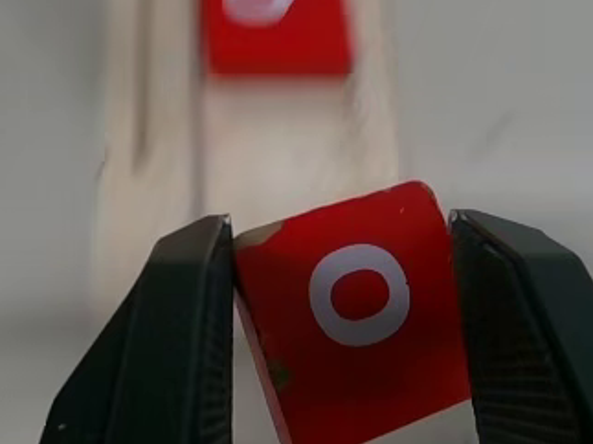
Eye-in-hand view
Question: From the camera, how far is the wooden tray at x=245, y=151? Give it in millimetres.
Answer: 144 mm

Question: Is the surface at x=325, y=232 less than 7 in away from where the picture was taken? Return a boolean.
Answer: true

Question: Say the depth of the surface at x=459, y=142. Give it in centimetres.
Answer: 16 cm

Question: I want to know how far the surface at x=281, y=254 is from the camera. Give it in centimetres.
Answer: 10 cm

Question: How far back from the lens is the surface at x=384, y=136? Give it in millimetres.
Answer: 151 mm

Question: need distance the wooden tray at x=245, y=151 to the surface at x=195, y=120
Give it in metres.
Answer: 0.01 m

